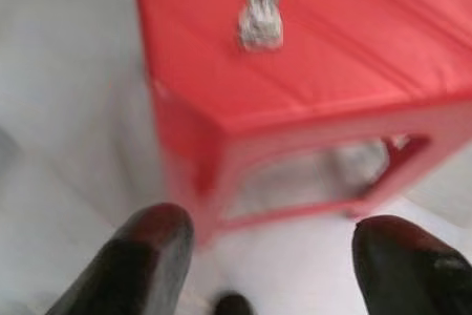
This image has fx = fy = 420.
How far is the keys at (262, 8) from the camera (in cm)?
24.3
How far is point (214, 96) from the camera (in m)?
0.24
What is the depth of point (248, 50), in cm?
24.2
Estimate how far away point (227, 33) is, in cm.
24.3
